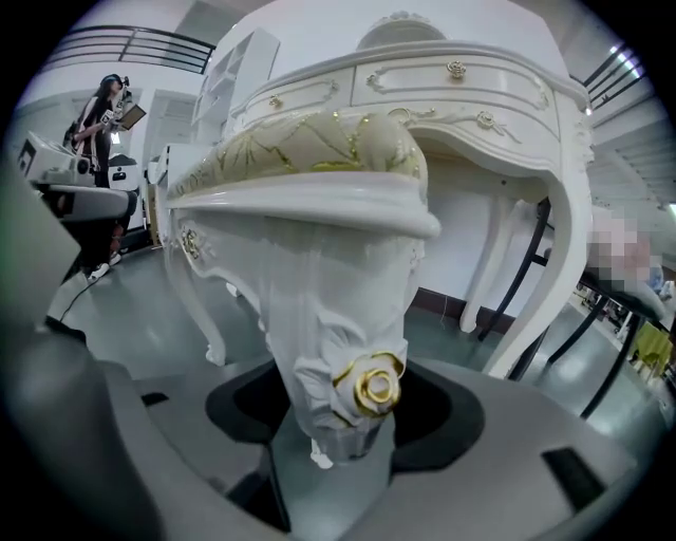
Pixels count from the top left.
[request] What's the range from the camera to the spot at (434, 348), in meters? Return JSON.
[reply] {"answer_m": 0.523}
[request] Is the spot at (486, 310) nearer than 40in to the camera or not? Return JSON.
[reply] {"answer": true}
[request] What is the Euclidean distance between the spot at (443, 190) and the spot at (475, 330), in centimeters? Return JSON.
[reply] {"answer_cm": 61.2}
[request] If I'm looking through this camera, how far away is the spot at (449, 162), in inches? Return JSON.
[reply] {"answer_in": 15.7}
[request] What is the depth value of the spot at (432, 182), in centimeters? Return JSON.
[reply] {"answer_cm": 46.0}
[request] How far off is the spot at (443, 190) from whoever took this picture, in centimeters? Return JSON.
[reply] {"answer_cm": 51.2}
